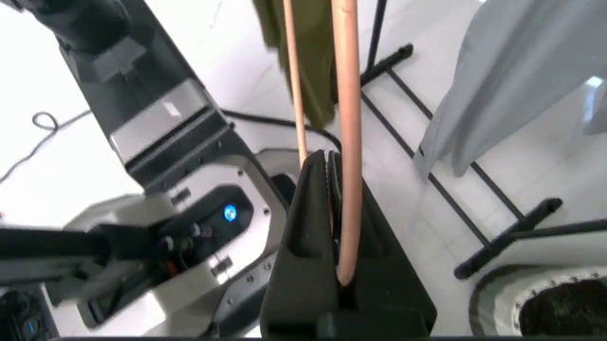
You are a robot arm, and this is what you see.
is the spot at (196, 247) more distant from the lens than the spot at (544, 243)
Reply YES or NO.
=> NO
is the spot at (605, 158) more distant from the lens than the spot at (45, 257)
Reply YES or NO.
=> YES
is the spot at (109, 79) more distant from the lens than the spot at (69, 140)
Reply YES or NO.
=> NO
